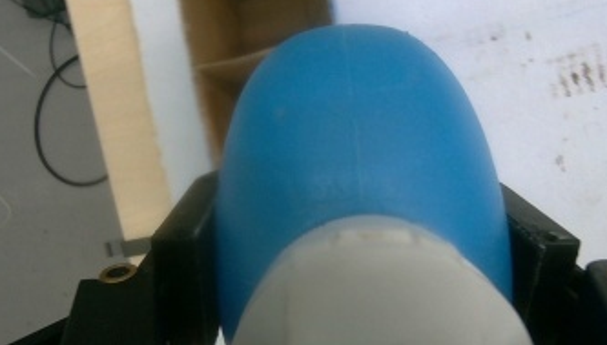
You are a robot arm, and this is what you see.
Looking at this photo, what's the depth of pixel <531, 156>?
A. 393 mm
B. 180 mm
A
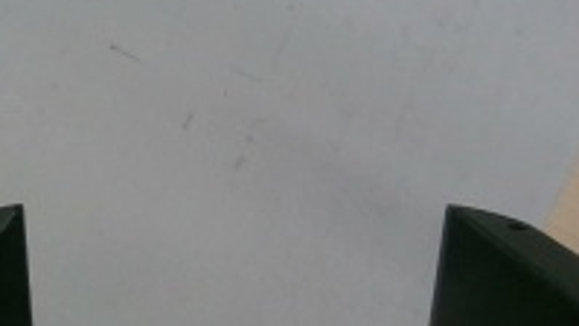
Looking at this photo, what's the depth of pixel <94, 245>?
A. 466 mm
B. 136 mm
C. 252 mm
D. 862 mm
C
